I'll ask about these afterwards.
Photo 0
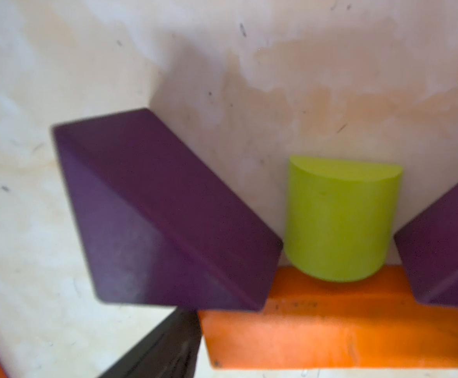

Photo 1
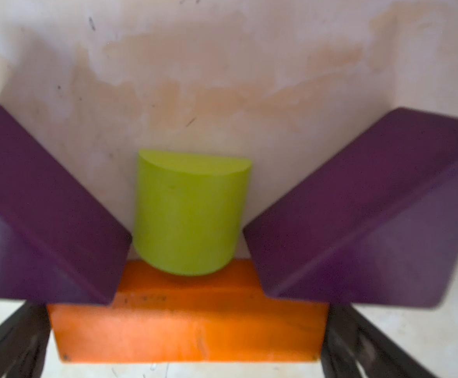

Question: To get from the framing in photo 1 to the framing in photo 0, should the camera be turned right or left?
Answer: Left.

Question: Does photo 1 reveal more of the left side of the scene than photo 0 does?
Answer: No.

